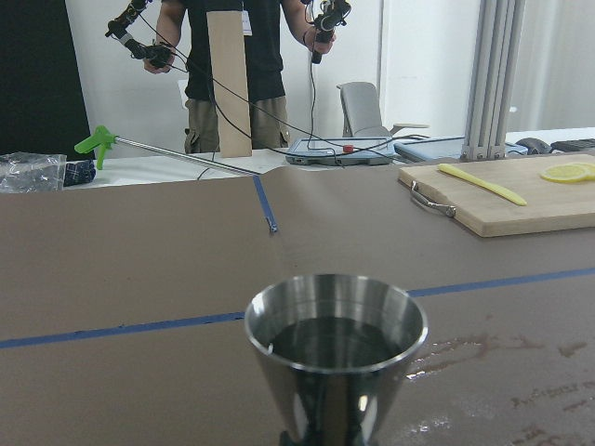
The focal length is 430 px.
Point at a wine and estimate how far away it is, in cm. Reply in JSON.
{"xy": [335, 343], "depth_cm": 20.3}
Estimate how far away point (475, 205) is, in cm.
49.9
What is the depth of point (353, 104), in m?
2.182
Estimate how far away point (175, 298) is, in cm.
36.6
